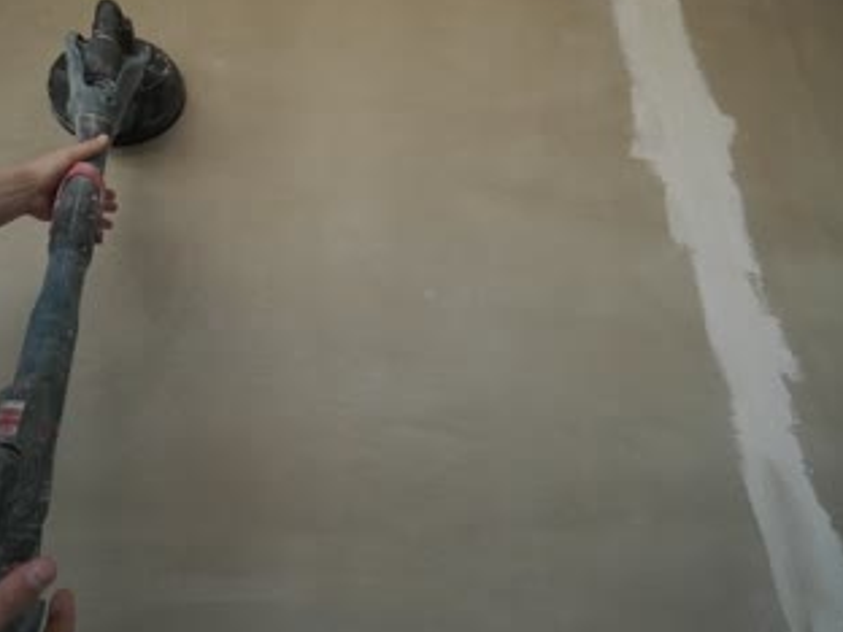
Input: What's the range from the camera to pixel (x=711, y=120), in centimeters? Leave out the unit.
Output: 168.9
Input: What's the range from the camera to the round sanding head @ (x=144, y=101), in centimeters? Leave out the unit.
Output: 137.1
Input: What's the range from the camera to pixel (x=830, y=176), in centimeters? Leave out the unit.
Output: 172.9
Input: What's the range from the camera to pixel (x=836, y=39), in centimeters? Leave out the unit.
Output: 194.3
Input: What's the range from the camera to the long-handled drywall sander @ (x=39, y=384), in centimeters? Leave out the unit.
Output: 89.8
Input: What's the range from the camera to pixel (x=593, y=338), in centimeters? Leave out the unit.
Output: 142.5
